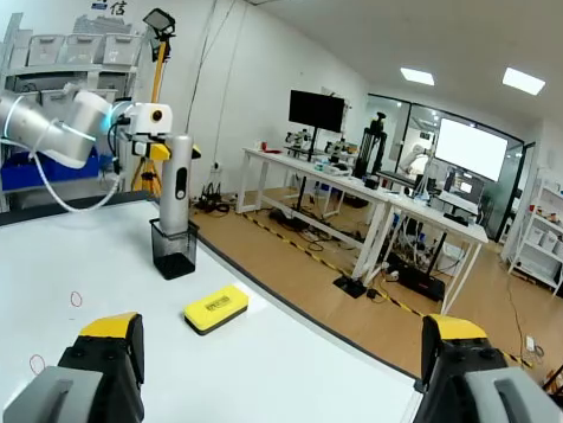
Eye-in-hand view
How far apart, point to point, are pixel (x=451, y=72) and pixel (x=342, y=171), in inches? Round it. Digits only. 119
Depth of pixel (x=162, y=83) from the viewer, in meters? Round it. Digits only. 2.08
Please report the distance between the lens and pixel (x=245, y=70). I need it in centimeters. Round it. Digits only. 276
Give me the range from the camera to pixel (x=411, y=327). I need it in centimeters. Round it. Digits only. 146
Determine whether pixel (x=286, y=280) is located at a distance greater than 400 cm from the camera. no
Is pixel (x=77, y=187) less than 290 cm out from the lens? yes
